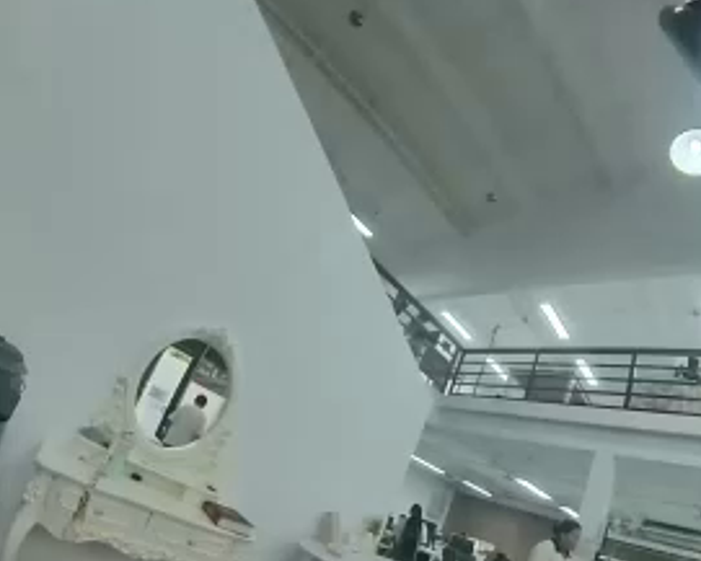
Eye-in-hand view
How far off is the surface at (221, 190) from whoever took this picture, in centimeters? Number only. 217
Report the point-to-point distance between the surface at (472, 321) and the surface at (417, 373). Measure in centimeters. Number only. 467
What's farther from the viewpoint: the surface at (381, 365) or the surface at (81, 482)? surface at (381, 365)
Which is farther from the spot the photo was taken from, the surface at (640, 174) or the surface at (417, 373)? surface at (640, 174)
